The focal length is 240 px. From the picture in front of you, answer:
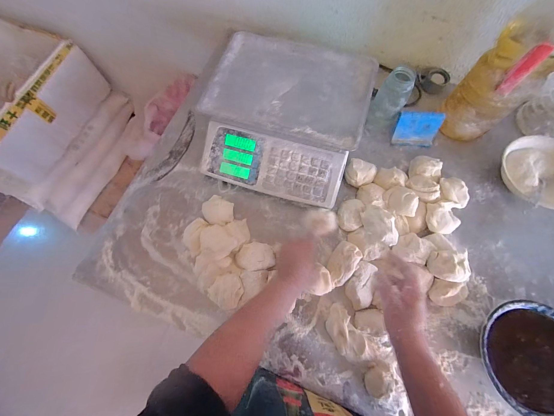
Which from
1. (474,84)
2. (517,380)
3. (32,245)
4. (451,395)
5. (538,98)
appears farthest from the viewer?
(32,245)

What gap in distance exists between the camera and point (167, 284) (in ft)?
1.599

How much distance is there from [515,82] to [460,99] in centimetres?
9.6

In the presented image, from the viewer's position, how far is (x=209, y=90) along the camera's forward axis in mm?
512

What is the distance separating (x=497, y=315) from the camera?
1.303ft

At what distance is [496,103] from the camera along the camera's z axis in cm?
45.9

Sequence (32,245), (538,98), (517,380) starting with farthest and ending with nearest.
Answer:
(32,245) > (538,98) > (517,380)

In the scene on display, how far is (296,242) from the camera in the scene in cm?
43.7

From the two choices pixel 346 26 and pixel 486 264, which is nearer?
pixel 486 264

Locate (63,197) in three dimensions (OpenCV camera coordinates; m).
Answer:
(-1.099, -0.055, 1.220)

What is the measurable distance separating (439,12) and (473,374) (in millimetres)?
728

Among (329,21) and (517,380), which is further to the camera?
(329,21)

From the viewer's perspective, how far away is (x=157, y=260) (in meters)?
0.503

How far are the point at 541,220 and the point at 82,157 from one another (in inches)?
69.24

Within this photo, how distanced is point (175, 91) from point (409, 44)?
0.868 m

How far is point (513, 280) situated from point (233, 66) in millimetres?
737

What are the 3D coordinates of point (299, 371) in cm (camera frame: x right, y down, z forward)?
(4.2, 29.9, 43.3)

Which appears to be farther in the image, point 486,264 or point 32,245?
point 32,245

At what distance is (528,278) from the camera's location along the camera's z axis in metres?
0.468

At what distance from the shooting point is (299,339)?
450 mm

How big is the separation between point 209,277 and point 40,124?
1142 millimetres

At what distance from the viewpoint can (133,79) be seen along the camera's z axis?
1.434 m

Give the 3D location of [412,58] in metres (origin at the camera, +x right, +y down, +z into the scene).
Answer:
(0.349, -0.385, 0.612)
